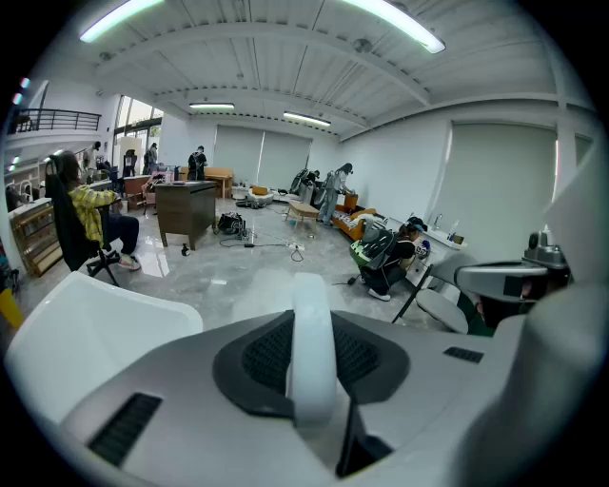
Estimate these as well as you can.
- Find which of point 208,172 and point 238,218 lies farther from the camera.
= point 208,172
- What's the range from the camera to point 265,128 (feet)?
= 13.4
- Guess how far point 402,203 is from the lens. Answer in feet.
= 7.3
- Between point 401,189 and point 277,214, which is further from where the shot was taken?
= point 277,214
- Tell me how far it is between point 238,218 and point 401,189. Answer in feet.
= 9.3
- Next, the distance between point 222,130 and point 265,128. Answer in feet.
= 5.3
